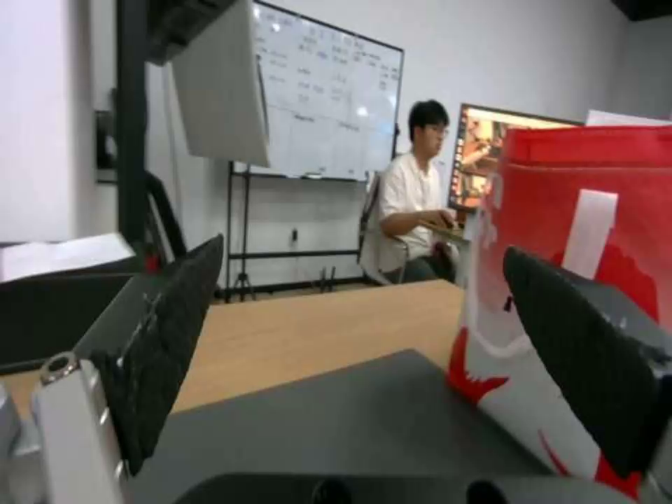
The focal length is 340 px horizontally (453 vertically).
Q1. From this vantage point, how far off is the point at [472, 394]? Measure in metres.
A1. 0.46 m

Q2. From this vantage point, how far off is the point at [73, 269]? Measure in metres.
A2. 0.41 m

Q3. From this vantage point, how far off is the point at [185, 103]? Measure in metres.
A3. 1.63 m

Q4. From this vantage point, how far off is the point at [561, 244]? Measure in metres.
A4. 0.29 m

